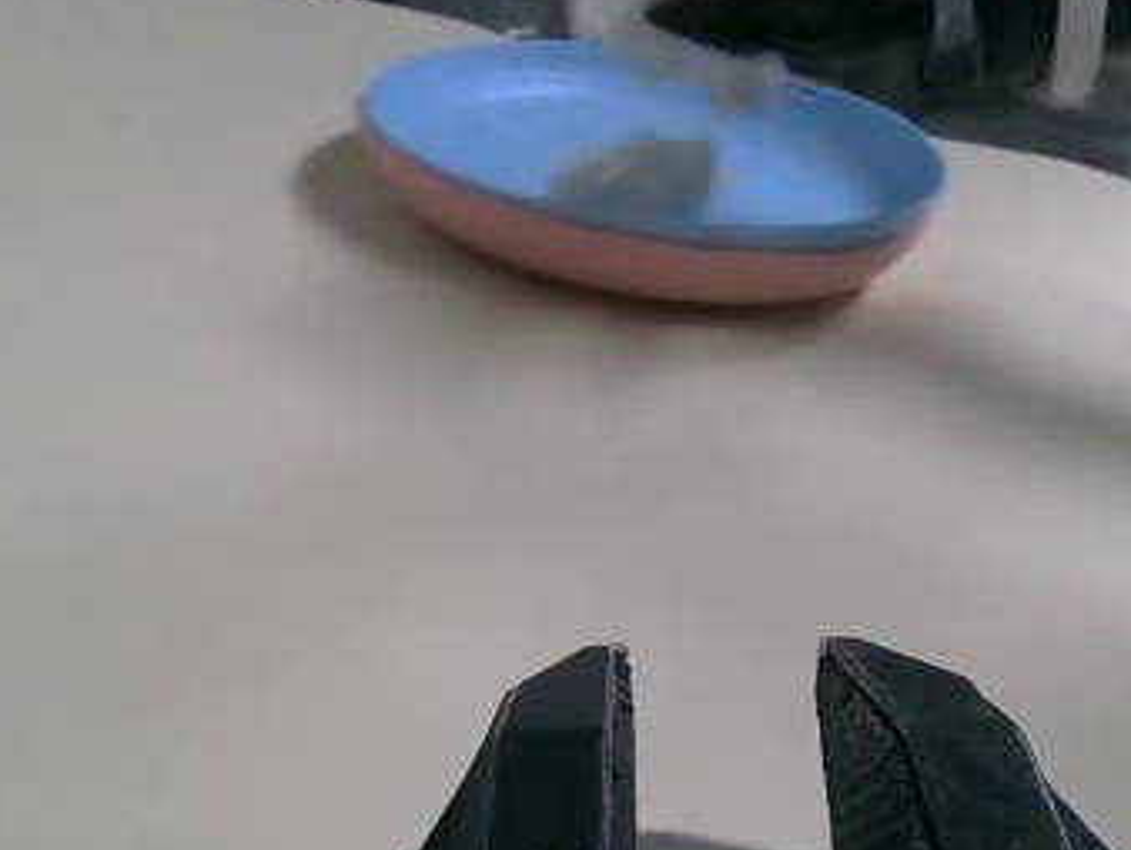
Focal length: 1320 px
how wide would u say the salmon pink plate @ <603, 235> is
Probably around 6.8 centimetres.
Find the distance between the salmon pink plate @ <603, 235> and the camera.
It's 36.4 centimetres away.
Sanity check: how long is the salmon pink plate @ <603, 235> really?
Best guess, 17.4 centimetres.
